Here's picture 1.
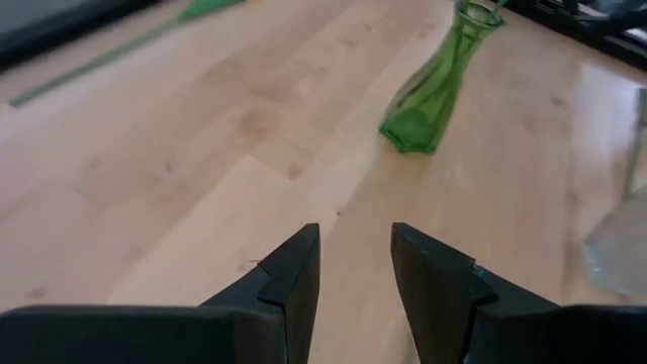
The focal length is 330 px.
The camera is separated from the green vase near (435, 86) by 274 mm.
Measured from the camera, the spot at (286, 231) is 248 mm away.
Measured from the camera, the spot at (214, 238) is 234 mm away.
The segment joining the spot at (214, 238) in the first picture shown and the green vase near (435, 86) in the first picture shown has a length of 213 mm.
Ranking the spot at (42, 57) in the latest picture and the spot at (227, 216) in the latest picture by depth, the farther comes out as the spot at (42, 57) in the latest picture.
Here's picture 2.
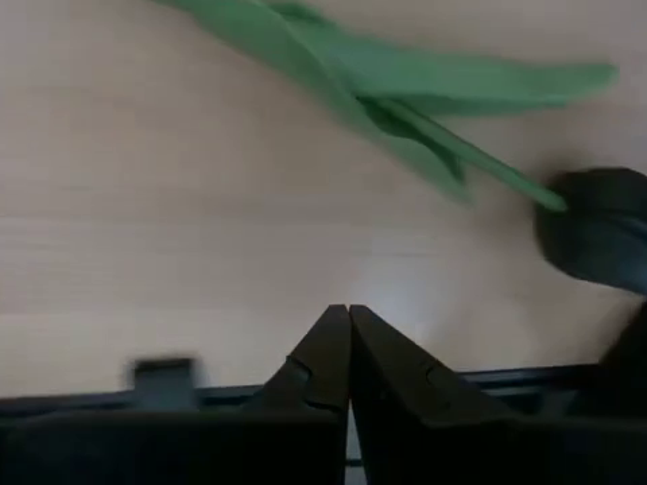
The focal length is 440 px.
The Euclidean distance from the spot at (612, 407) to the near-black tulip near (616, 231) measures 123 mm.
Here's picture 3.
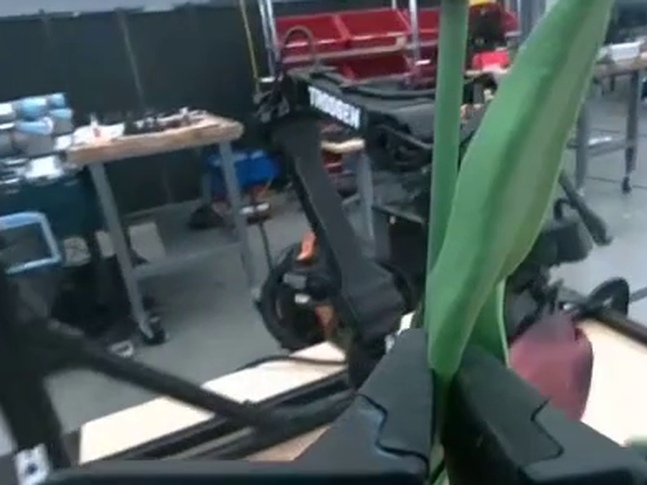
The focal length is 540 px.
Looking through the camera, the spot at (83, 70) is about 4003 mm away.
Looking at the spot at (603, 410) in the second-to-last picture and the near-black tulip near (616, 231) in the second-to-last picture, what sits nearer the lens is the near-black tulip near (616, 231) in the second-to-last picture.
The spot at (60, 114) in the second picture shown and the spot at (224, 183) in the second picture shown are 47 mm apart.
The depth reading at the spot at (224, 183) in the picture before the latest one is 131 mm.
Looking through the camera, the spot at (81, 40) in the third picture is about 3981 mm away.
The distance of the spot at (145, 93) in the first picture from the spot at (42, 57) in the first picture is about 98 mm.
